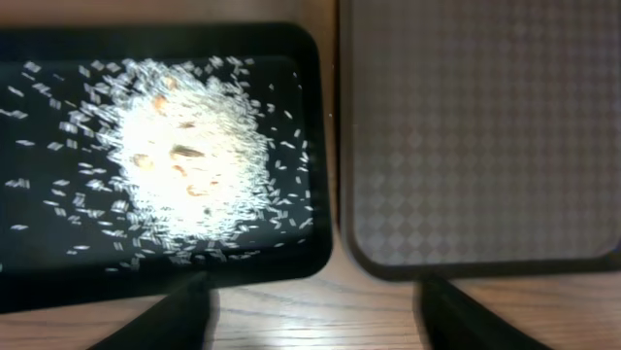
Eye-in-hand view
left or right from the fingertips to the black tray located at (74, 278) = left
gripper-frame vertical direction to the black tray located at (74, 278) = down
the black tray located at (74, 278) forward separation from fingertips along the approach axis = 110 millimetres
